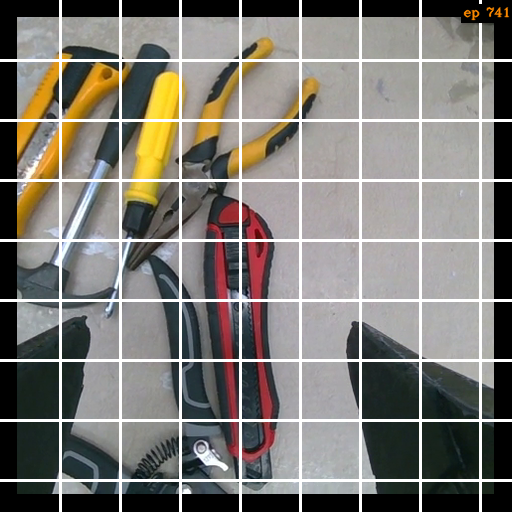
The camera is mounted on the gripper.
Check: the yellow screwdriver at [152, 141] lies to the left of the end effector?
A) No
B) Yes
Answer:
B) Yes
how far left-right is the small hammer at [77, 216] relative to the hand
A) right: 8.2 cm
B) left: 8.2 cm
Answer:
B) left: 8.2 cm
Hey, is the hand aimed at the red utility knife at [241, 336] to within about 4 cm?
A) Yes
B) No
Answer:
B) No
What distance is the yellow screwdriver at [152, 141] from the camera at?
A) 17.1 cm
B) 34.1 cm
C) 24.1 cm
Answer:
C) 24.1 cm
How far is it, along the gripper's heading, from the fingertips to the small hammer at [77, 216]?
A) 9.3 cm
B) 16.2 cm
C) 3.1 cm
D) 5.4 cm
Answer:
A) 9.3 cm
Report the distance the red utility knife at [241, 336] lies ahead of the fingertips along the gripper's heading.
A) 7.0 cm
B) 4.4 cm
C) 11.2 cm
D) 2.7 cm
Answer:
B) 4.4 cm
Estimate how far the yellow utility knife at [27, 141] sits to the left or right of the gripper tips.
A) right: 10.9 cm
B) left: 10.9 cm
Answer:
B) left: 10.9 cm
